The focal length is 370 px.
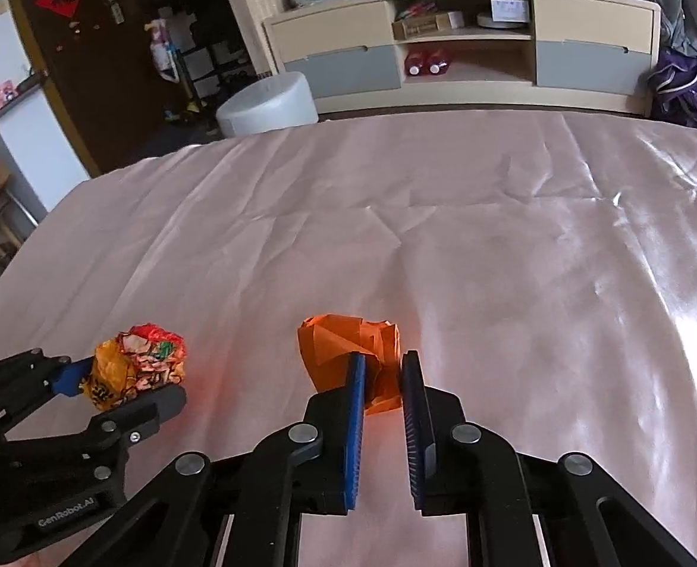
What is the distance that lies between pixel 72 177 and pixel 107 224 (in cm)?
148.2

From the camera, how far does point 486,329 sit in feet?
0.552

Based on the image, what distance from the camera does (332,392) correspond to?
9.9cm

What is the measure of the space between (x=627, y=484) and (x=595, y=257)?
0.419 ft

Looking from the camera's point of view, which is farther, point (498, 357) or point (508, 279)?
point (508, 279)

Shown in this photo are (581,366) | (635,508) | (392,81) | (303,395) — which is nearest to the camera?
(635,508)

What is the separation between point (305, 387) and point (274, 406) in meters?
0.018

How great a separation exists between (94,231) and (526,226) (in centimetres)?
45.8

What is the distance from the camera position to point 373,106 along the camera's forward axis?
1.318 m

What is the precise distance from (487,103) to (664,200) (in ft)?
3.922

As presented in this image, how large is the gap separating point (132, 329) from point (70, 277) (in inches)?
9.73

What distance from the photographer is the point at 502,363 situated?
0.506 feet

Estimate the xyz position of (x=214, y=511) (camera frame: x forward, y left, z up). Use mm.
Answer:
(66, 31, -50)

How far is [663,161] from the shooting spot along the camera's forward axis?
208mm

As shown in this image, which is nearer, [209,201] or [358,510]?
[358,510]

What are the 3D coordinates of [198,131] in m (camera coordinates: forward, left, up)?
(1.695, 0.804, 0.789)

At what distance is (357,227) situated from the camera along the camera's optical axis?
9.53 inches

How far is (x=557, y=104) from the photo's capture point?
105.7 centimetres

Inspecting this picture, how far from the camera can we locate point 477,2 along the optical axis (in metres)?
0.980

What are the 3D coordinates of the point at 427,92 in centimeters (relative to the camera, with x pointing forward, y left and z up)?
(121.7, -28.7, 71.7)

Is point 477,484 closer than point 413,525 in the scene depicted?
Yes

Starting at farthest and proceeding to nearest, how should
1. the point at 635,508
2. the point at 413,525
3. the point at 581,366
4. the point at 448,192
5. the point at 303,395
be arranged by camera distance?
1. the point at 448,192
2. the point at 303,395
3. the point at 581,366
4. the point at 413,525
5. the point at 635,508

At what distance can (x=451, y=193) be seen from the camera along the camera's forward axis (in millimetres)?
243
